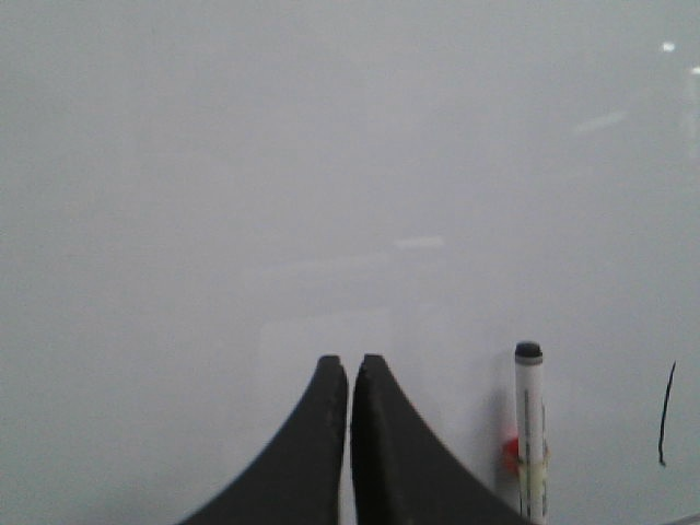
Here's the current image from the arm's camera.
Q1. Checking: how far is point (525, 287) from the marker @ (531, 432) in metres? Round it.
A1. 0.08

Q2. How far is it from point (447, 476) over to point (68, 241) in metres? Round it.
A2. 0.22

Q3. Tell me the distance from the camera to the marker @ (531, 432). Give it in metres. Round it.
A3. 0.30

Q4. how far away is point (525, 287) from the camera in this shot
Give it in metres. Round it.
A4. 0.32

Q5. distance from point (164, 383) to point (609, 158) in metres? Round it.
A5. 0.28

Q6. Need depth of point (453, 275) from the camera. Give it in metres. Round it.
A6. 0.30

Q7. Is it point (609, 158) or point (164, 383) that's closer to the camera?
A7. point (164, 383)

